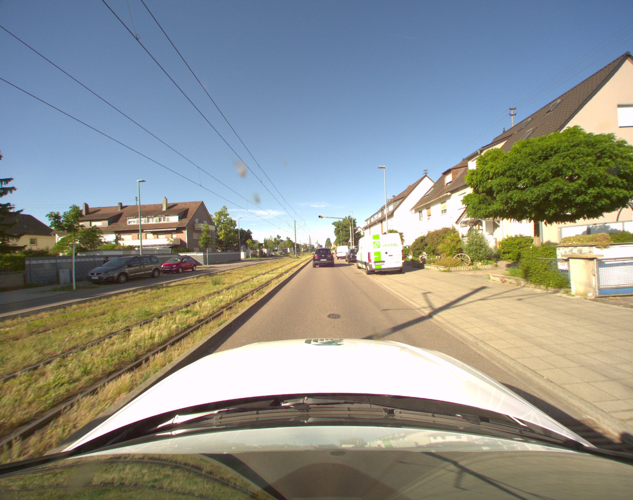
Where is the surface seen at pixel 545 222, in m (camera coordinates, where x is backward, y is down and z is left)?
(-8.12, -0.90, -7.70)

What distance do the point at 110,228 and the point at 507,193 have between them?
5518 centimetres

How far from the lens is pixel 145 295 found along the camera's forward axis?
30.8 ft

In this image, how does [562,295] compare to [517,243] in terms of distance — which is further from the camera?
[517,243]

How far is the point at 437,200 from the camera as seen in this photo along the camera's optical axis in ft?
80.6

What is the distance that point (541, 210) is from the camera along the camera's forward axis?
7.35 m

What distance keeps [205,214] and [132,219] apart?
11.8 metres

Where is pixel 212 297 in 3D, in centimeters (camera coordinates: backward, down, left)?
(-808, 166, 371)

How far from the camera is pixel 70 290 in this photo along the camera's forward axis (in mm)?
12370

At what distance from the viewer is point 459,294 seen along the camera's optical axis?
6.97 m

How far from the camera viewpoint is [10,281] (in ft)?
42.1

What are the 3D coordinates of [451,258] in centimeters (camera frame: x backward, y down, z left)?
(-1311, 54, -720)

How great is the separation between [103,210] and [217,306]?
187ft

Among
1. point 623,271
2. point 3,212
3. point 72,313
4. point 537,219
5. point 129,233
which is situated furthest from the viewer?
point 129,233

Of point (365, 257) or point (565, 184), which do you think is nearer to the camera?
point (565, 184)

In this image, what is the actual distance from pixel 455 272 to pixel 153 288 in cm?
1479

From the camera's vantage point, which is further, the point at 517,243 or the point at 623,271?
the point at 517,243

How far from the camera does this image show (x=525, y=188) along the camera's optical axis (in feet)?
22.1

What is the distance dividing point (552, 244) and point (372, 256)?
7.18 metres

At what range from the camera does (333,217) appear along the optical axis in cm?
2992

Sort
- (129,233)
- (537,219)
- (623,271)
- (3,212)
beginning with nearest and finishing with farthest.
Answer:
1. (623,271)
2. (537,219)
3. (3,212)
4. (129,233)

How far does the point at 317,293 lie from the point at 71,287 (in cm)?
1426

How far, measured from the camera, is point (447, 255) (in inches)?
566
